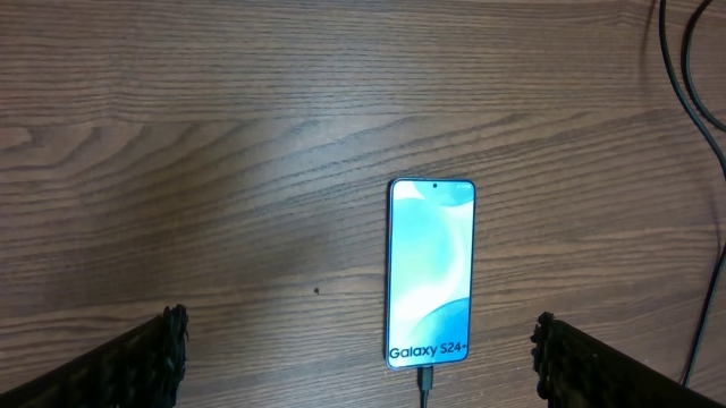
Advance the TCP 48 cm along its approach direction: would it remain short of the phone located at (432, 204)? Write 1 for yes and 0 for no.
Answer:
0
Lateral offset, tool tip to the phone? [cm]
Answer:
right by 5.7 cm
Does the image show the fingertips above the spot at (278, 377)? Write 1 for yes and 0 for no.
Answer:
1
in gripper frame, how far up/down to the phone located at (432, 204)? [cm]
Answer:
down by 6.1 cm
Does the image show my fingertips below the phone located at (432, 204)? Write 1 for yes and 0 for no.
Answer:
1
